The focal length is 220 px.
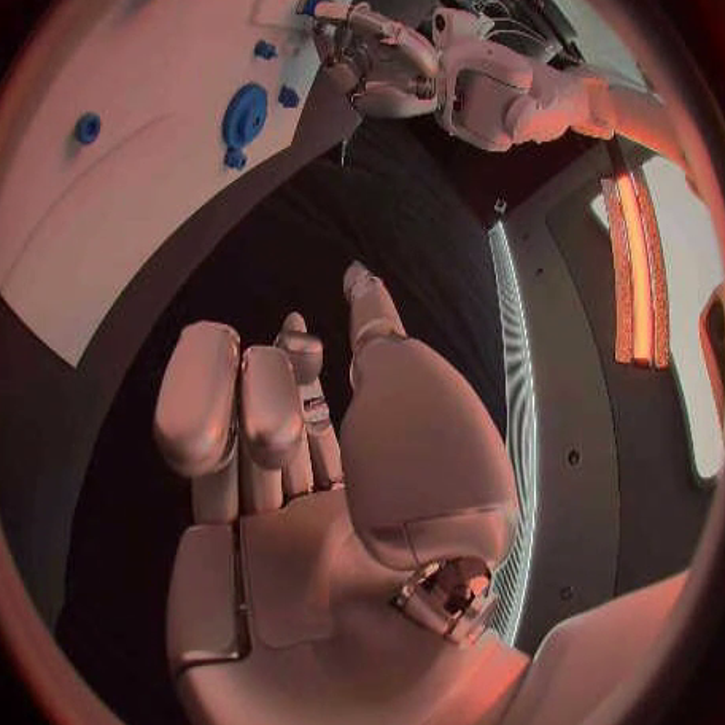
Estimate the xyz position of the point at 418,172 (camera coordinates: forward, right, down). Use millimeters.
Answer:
(1541, 505, -1310)

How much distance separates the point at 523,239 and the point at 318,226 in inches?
98.51

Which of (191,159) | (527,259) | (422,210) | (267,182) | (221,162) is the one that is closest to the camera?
(191,159)

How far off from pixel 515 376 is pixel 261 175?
180.0 centimetres

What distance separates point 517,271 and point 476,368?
4.548 ft

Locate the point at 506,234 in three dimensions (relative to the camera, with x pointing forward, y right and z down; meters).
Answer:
(2.190, 1.840, -1.292)

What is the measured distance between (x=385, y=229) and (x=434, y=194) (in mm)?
957

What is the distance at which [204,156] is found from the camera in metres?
0.134

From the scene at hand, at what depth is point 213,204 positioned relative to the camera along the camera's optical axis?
21.0 centimetres

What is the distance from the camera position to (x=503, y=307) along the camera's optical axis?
175.0 centimetres

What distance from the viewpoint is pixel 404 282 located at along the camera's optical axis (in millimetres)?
1017

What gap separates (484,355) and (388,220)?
3.076ft

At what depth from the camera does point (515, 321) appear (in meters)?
1.616

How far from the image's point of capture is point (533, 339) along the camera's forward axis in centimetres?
146.2

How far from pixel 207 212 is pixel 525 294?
2330 mm

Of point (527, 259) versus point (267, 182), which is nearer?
point (267, 182)

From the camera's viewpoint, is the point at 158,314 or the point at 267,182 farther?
the point at 267,182

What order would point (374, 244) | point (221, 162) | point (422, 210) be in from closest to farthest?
point (221, 162)
point (374, 244)
point (422, 210)

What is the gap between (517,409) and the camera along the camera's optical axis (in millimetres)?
1308

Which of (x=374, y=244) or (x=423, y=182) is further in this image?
(x=423, y=182)

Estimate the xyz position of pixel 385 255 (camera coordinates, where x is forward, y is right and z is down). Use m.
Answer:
(0.987, 0.115, -0.417)

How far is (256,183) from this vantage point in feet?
0.936

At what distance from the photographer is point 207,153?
135 millimetres
